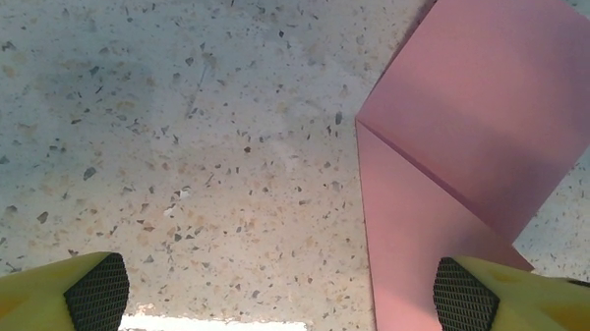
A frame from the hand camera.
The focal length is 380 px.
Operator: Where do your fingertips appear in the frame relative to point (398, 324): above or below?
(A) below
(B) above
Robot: (B)
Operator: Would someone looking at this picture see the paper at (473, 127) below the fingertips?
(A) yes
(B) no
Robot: (B)
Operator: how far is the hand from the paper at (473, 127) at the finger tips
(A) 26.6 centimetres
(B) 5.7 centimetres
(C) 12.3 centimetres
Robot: (C)
